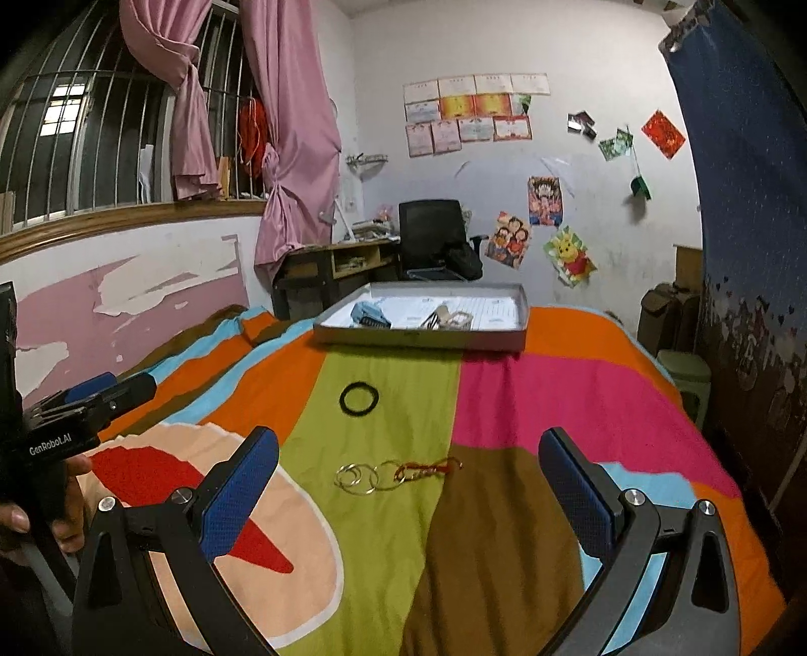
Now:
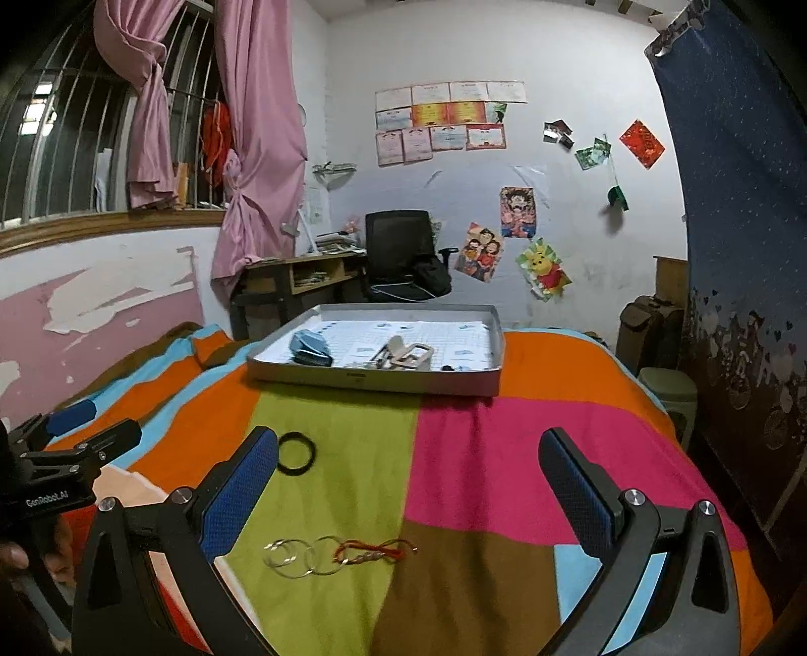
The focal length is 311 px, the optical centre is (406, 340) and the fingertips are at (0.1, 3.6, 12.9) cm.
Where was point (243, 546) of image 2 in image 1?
[315, 474]
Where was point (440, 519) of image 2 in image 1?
[480, 442]
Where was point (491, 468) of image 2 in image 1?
[519, 404]
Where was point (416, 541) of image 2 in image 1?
[461, 458]
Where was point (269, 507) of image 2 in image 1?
[337, 443]
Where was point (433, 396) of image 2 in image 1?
[471, 351]
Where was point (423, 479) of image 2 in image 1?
[466, 414]
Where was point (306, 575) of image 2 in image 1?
[371, 492]
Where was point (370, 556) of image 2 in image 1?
[425, 473]
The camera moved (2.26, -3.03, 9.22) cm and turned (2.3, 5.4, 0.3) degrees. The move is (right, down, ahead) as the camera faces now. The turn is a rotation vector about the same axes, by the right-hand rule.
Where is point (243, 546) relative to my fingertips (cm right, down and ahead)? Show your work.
Match in image 1: (315, 474)
Lens distortion: too large to triangulate
Estimated depth ≈ 22.6 cm
Right of the camera ≈ -16.2 cm
Down from the camera ≈ 20.5 cm
From the fingertips = (right, down, depth) - fingertips = (-16.2, 20.5, 22.6) - (0.1, 3.6, 12.9) = (-16.3, 16.9, 9.7) cm
Between the fingers? no
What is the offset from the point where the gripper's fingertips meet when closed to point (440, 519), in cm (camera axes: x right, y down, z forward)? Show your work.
Match in image 1: (480, 442)
Lens distortion: too large to triangulate
Estimated depth ≈ 24.2 cm
Right of the camera ≈ 3.1 cm
Down from the camera ≈ 15.9 cm
From the fingertips = (right, down, depth) - fingertips = (3.1, 15.9, 24.2) - (0.1, 3.6, 12.9) = (3.0, 12.3, 11.3) cm
Between the fingers? no
